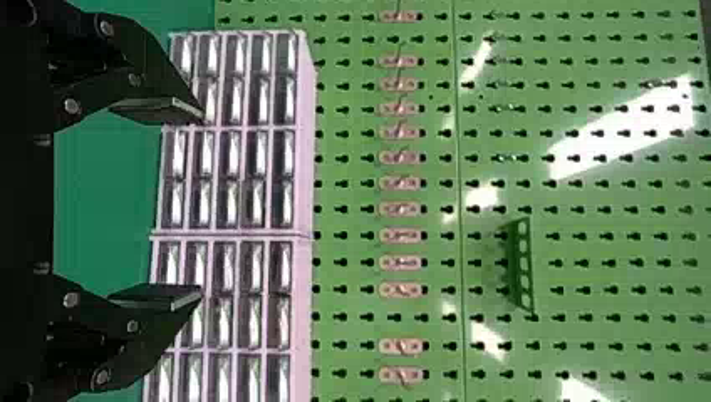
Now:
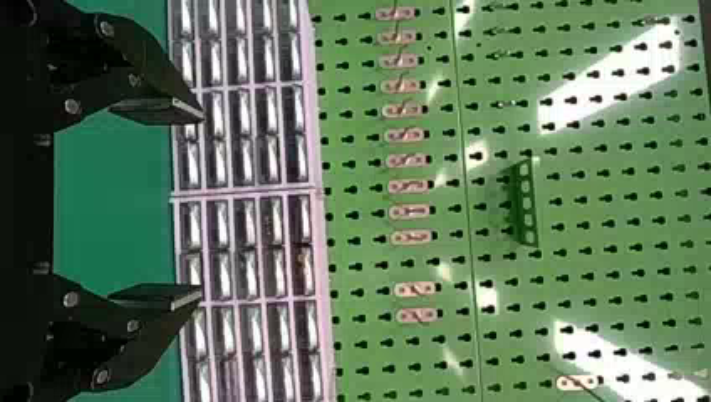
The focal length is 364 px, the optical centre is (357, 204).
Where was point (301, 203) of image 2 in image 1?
[282, 250]
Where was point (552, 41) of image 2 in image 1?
[556, 97]
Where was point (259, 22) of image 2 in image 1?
[257, 64]
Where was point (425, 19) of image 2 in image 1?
[428, 68]
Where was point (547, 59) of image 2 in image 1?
[550, 115]
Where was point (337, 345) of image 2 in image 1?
[315, 400]
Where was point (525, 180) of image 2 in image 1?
[523, 238]
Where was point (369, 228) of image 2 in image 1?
[357, 277]
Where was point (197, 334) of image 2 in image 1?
[161, 382]
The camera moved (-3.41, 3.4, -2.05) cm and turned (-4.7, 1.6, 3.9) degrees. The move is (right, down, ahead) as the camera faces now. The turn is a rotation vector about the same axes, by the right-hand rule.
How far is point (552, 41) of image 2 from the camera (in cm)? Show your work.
In image 1: (556, 97)
Lens distortion: small
Without the rotation = (556, 97) rotated by (4.7, -1.6, -3.9) degrees = (540, 52)
Disparity in x = 540 - 552 = -12 px
Pixels from centre = 540 - 357 = 183 px
Depth = (focal length * move right - pixels from centre * move ahead) / disparity = (364 * (-3.41) - 183 * (-2.05)) / (-12) = (-1241.24 - (-375.15)) / (-12) = -866.09 / (-12) = 72.2 cm
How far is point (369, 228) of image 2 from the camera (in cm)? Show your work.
In image 1: (357, 277)
Lens distortion: small
Without the rotation = (357, 277) rotated by (4.7, -1.6, -3.9) degrees = (351, 247)
Disparity in y = 247 - 228 = 19 px
Pixels from centre = 247 - 204 = 43 px
Depth = (focal length * move down - pixels from centre * move ahead) / disparity = (364 * 3.4 - 43 * (-2.05)) / 19 = (1237.6 - (-88.15)) / 19 = 1325.75 / 19 = 69.8 cm
